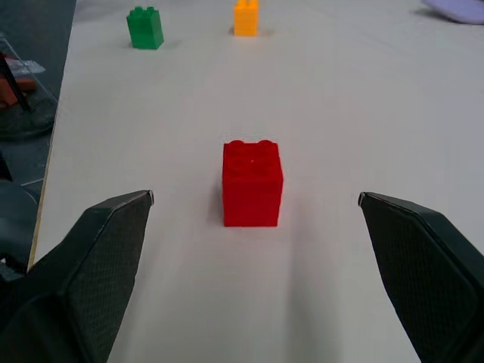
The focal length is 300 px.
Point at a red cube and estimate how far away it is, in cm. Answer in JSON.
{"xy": [251, 182], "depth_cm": 14.4}
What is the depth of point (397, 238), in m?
0.078
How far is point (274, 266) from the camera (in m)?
0.148
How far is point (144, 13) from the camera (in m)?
0.334
